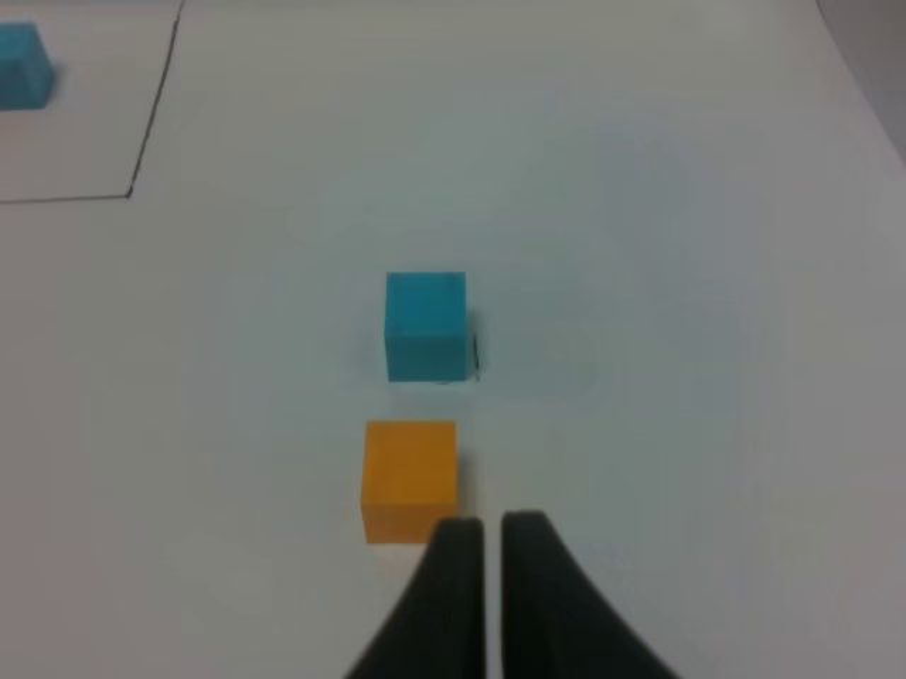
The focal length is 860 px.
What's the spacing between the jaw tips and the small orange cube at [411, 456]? Approximately 25.4 cm.
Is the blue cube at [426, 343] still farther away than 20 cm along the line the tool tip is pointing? Yes.
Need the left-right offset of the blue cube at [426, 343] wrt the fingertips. 0.8 cm left or so.
